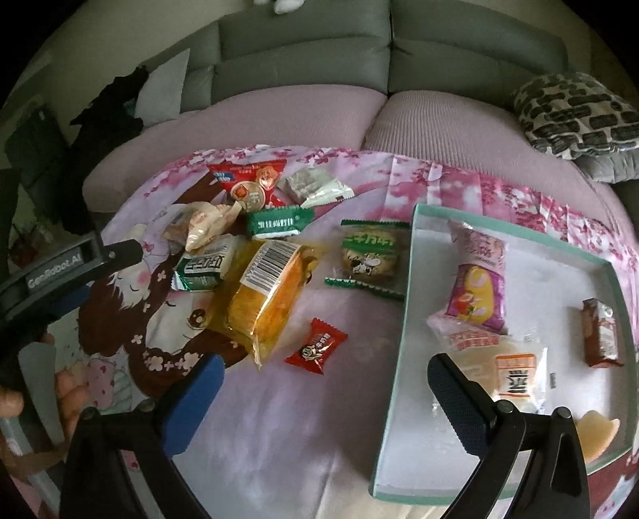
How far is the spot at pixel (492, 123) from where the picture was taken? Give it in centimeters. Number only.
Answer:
36.7
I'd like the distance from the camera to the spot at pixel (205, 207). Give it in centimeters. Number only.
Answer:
20.1
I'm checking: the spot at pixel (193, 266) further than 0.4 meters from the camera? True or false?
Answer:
false
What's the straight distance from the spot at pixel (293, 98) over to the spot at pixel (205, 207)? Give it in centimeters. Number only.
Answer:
59.1
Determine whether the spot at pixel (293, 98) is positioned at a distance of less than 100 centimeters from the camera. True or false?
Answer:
true
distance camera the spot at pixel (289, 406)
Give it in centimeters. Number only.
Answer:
15.4
